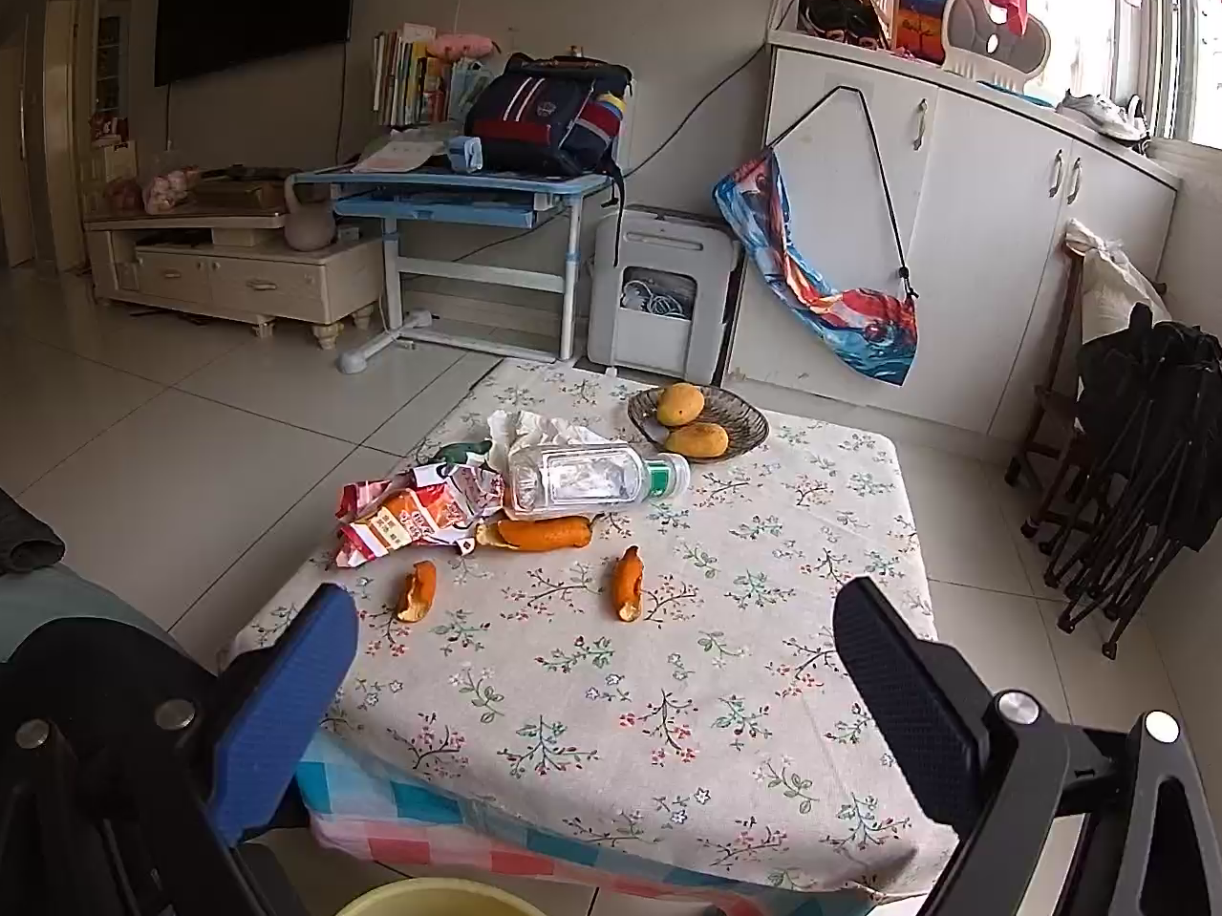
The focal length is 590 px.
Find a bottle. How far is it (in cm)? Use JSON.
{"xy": [550, 480], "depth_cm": 43.9}
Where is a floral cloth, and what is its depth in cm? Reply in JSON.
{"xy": [704, 735], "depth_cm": 32.4}
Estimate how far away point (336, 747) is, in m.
0.359
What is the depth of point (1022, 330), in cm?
124.0
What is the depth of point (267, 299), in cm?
165.8
